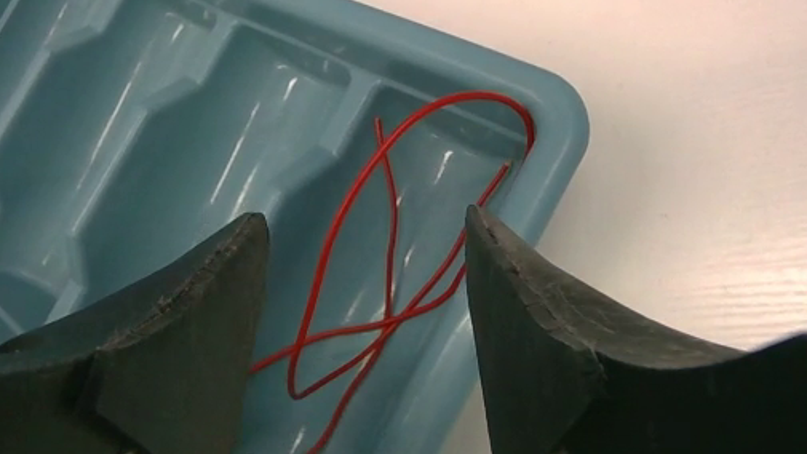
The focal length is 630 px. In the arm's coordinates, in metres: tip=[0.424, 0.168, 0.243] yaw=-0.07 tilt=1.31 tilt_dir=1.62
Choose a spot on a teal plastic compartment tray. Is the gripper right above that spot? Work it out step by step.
Teal plastic compartment tray: pixel (112, 88)
Going straight down, the gripper lands at: (552, 331)
Error right in the picture ≈ -0.302 m
Error up in the picture ≈ 0.194 m
Picture right, in the arm's axes = (cos(yaw), sin(yaw)) = (cos(-0.07), sin(-0.07)) = (0.998, -0.070)
Picture up, in the arm's axes = (-sin(yaw), cos(yaw)) = (0.070, 0.998)
Move = error right × picture right + error up × picture up = -0.302 × (0.998, -0.070) + 0.194 × (0.070, 0.998) = (-0.288, 0.215) m
New position = tip + move = (0.424, 0.168) + (-0.288, 0.215) = (0.136, 0.383) m
Length of the move = √((-0.288)² + 0.215²) = 0.359 m
Lined up (within 0.02 m)? 0.359 ≥ 0.02, so no
